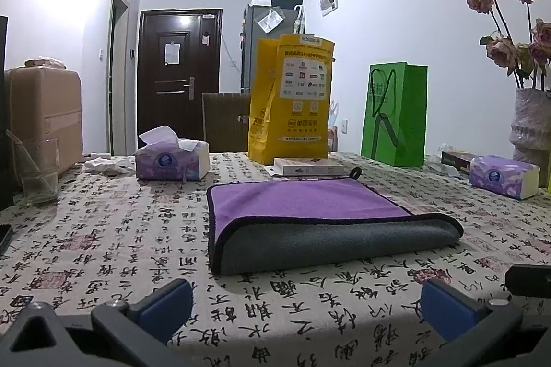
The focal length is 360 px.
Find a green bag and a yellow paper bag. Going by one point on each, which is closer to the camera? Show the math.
Green bag: pixel (396, 104), depth ≈ 86.6 cm
Yellow paper bag: pixel (292, 81), depth ≈ 76.8 cm
Depths: 76.8 < 86.6
Closer: yellow paper bag
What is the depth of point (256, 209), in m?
0.495
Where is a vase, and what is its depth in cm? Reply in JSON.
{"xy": [532, 134], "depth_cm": 72.7}
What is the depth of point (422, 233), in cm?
39.1
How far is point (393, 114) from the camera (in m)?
0.878
